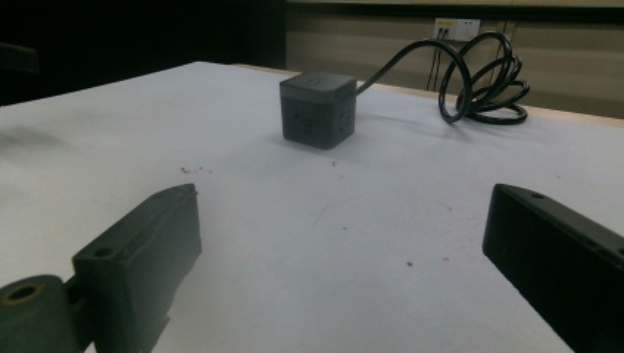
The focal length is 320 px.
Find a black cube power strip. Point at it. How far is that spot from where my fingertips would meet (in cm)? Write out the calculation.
Where the fingertips would meet: pixel (336, 194), depth: about 11.2 cm
Black cube power strip: pixel (317, 93), depth: about 28.1 cm
Forward = object depth - fingertip depth = 28.1 - 11.2 = 16.9 cm
Right of the fingertips: about -0.4 cm
Down from the fingertips: about -7.9 cm
Total distance = sqrt(forward^2 + right^2 + down^2) = sqrt(16.9^2 + (-0.4)^2 + (-7.9)^2) = 18.7 cm
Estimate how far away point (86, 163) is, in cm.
29.5
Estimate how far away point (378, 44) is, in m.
1.47
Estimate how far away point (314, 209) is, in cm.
22.8
